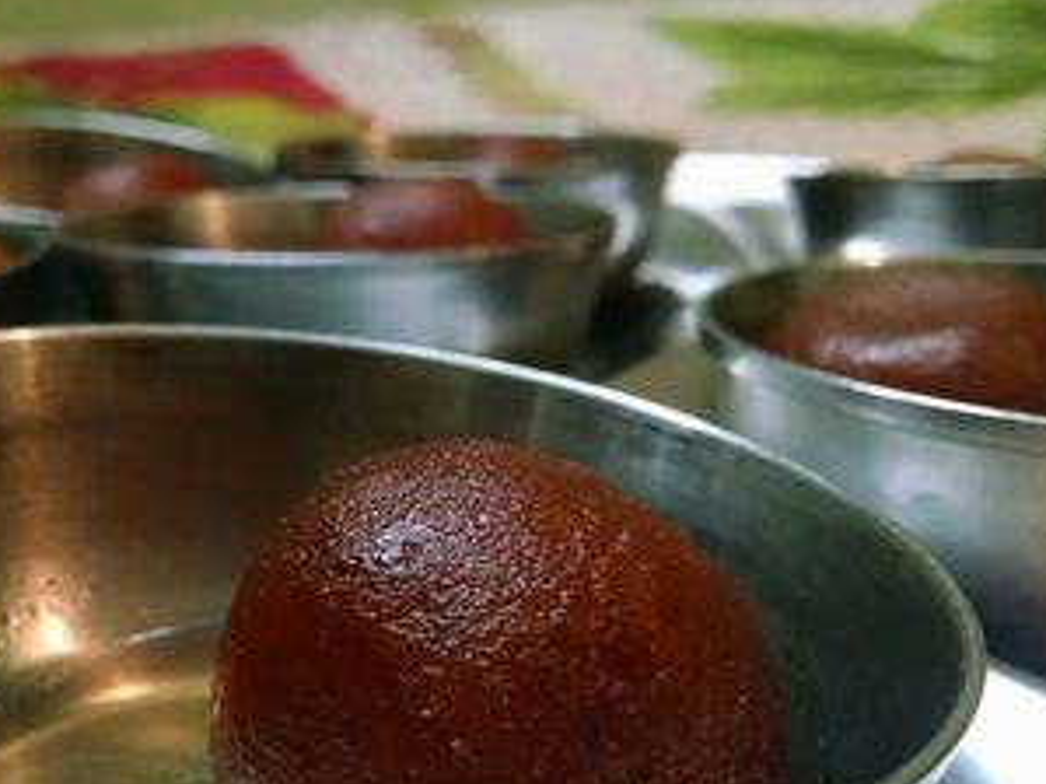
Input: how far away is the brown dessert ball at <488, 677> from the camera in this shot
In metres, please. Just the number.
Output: 0.190
